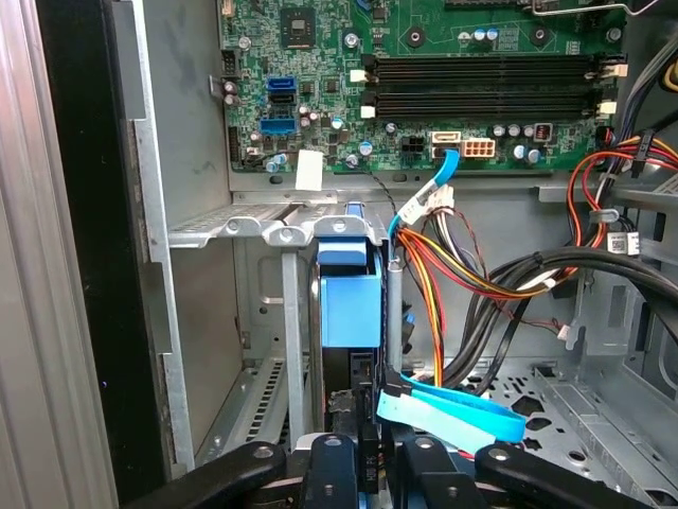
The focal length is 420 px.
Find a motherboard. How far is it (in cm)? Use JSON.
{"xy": [379, 85], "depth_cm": 25.6}
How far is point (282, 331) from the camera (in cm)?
31.8
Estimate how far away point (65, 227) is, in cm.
30.8
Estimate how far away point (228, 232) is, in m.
0.14
